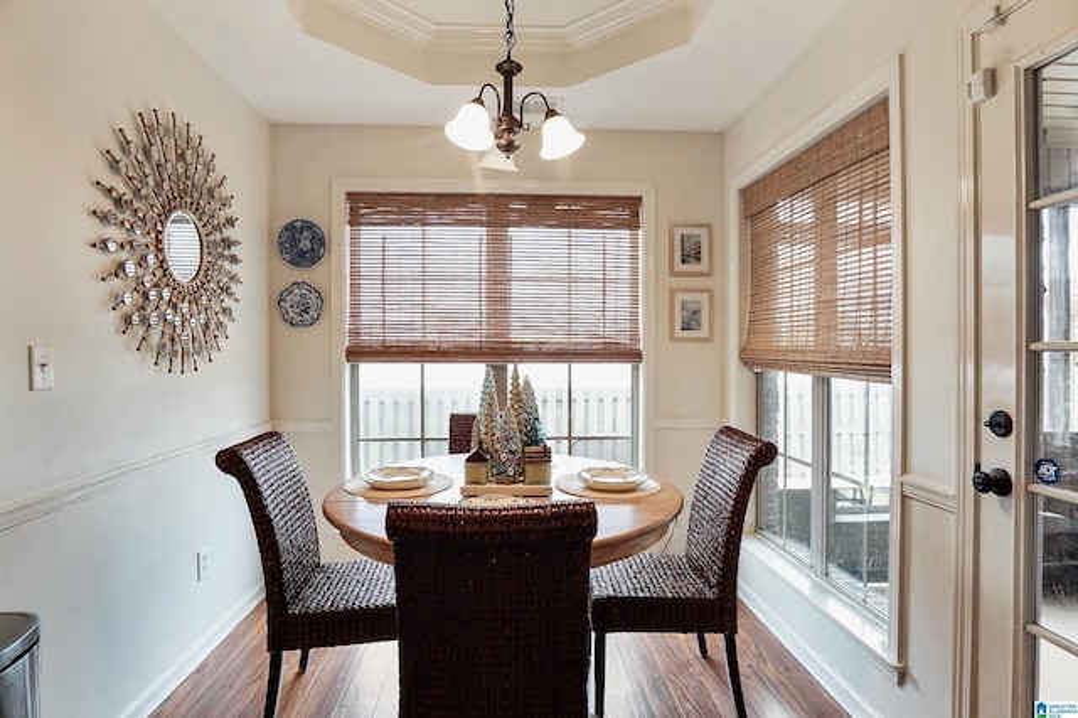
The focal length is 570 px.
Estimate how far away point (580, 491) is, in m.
1.960
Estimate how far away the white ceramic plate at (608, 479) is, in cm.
201.2
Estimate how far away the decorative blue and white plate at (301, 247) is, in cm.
309.8
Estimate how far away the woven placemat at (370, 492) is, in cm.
193.8
